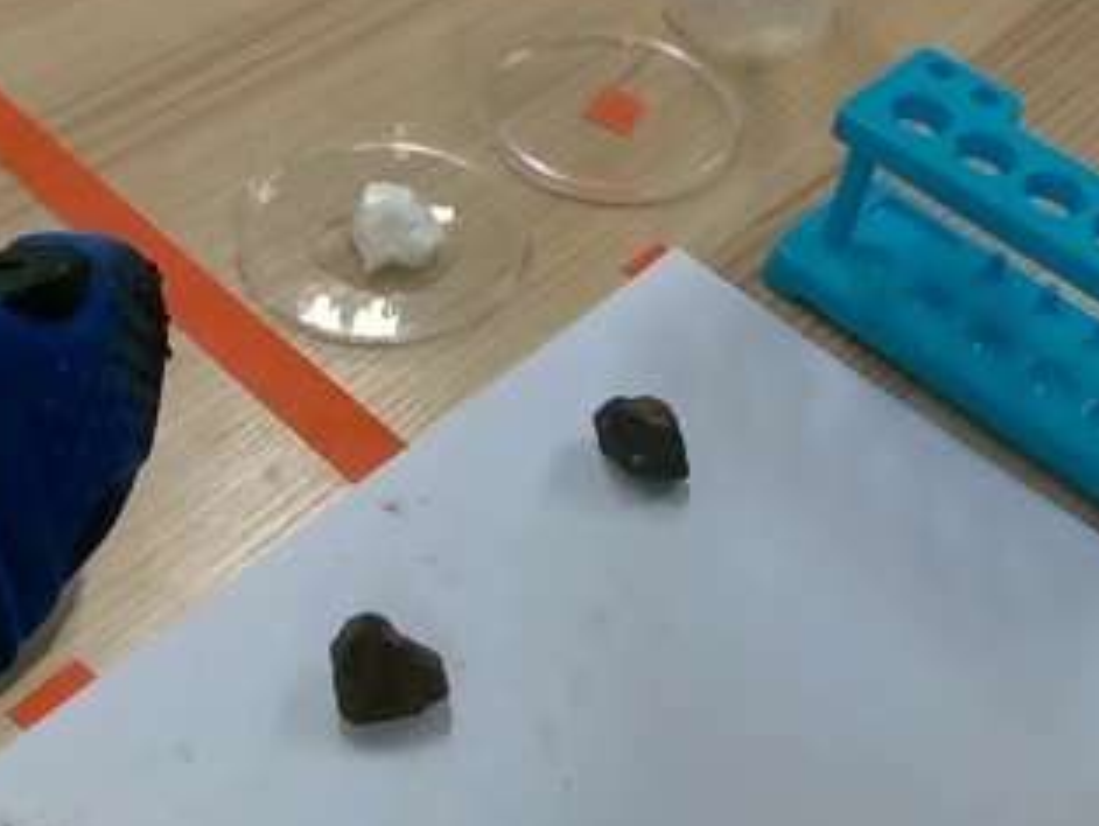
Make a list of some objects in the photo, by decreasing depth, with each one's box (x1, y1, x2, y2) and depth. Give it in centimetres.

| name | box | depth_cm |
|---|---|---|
| clear petri dish | [486, 32, 738, 203] | 49.5 |
| clear petri dish | [238, 140, 528, 343] | 43.1 |
| dark brown rock | [595, 396, 690, 483] | 37.5 |
| dark brown rock | [329, 612, 448, 724] | 31.9 |

